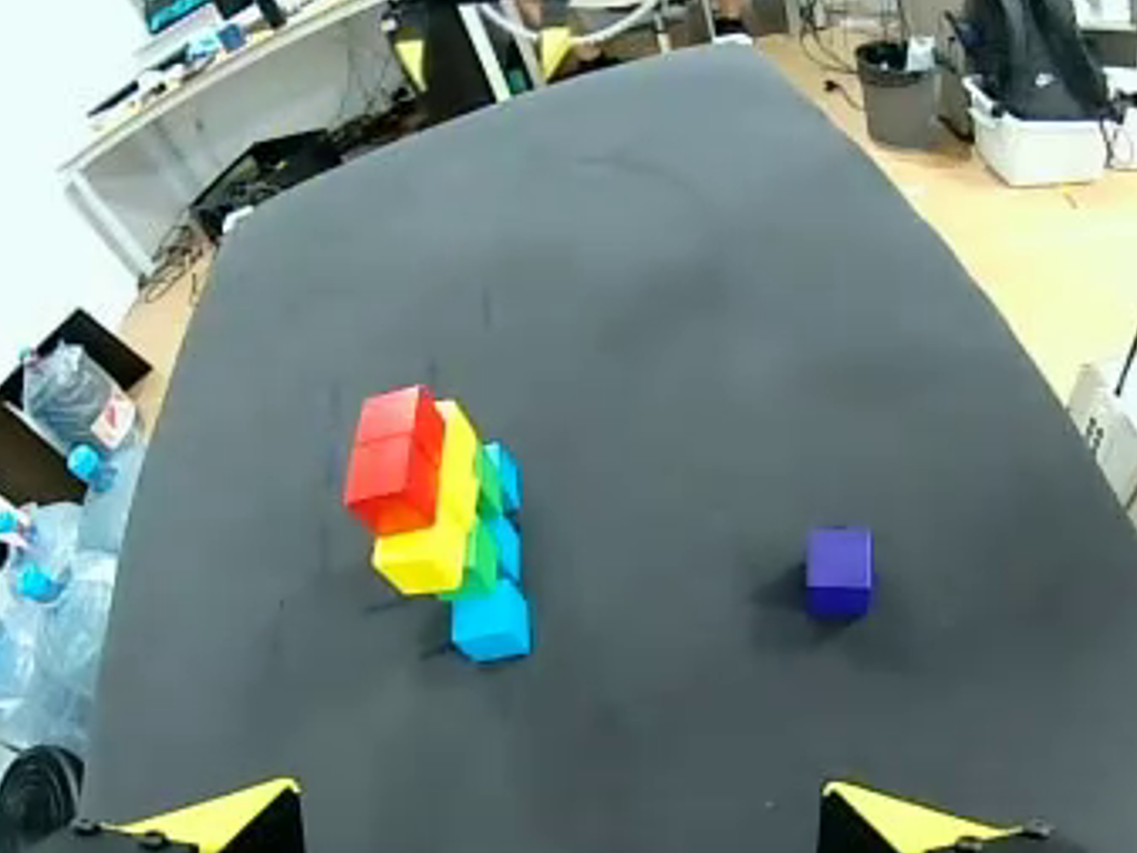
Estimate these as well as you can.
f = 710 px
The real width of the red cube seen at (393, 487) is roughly 4.0 centimetres.
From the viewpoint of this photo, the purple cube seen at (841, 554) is 30.8 centimetres away.
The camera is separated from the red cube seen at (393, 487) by 29.0 centimetres.
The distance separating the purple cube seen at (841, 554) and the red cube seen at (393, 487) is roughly 20.2 centimetres.
